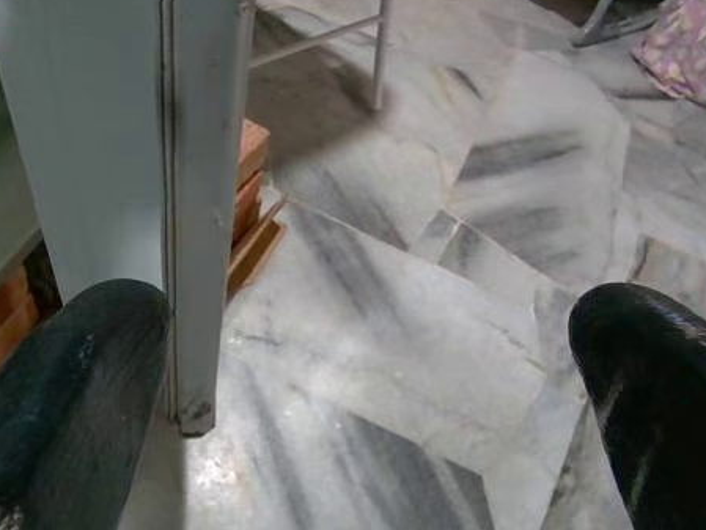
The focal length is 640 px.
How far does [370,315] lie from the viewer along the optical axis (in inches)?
40.13

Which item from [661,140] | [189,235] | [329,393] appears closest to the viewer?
[189,235]

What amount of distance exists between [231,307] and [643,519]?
2.992 feet

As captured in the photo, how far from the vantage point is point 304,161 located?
3.886 feet

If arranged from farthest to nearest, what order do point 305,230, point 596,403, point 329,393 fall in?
point 305,230
point 329,393
point 596,403

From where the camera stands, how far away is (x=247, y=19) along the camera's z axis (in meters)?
0.35

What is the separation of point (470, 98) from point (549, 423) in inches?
29.78

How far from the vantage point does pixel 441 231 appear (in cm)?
116.3

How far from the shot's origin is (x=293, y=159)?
1.18 m

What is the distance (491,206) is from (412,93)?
0.33m

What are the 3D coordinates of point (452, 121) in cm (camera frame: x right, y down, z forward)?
(20.8, -30.2, 136.2)

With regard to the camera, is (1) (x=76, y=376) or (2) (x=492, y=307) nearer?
(1) (x=76, y=376)

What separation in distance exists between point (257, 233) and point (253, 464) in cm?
35.7

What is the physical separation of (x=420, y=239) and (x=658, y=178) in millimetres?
630

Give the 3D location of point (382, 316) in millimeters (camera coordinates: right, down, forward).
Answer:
(46, 83, 1023)

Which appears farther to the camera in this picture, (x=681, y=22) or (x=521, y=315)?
(x=681, y=22)

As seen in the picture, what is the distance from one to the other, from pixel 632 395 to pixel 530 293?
3.546 ft

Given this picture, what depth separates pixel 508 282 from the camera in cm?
113.2

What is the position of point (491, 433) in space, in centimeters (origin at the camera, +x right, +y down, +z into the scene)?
(20.4, 25.0, 95.1)

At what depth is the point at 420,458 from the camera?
903 mm

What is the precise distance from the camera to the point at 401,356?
99.0cm

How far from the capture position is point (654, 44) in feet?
5.41

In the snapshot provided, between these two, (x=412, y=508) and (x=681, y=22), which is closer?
(x=412, y=508)
